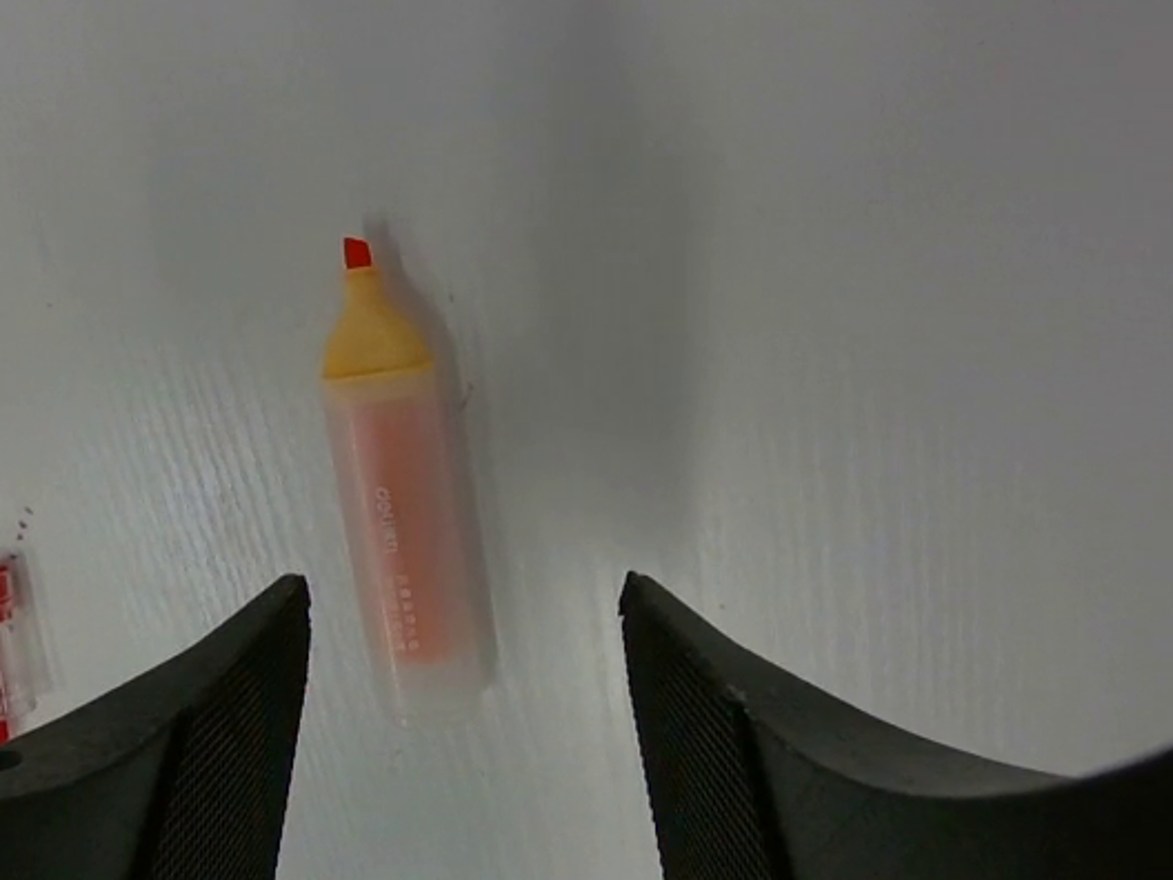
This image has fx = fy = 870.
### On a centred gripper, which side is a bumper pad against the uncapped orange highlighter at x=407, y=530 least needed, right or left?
right

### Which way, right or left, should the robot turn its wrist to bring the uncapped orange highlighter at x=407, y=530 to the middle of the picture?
left

